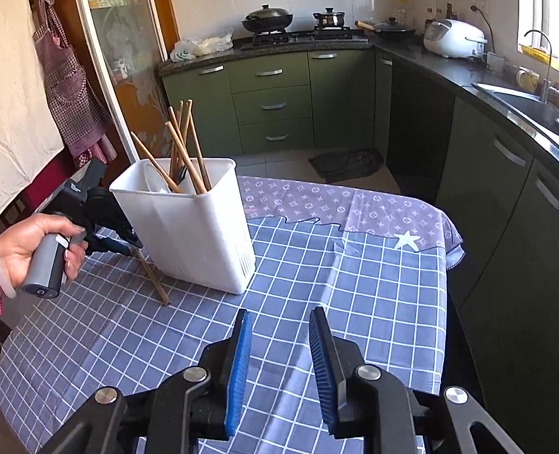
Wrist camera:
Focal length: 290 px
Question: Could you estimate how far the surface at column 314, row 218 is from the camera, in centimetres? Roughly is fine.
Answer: About 44 centimetres.

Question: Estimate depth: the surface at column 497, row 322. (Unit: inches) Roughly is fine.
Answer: About 26 inches.

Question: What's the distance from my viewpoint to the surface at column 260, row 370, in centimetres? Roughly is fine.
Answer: About 28 centimetres.

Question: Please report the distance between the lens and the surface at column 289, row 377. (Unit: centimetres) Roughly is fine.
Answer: About 27 centimetres.

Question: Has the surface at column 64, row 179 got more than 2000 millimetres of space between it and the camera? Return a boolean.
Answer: False

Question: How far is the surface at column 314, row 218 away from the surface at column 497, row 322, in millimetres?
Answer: About 694 millimetres.

